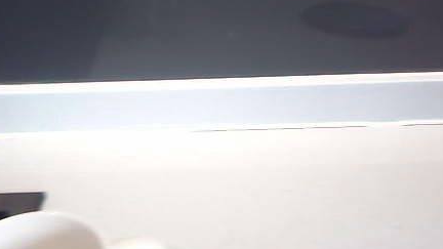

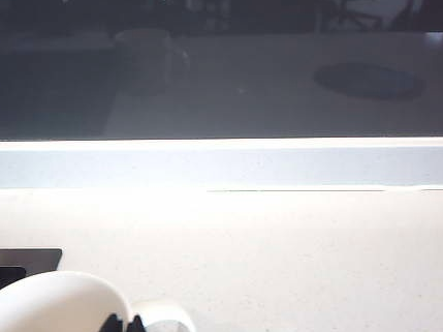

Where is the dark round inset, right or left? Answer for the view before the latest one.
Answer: Right
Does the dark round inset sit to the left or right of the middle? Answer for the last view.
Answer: Right
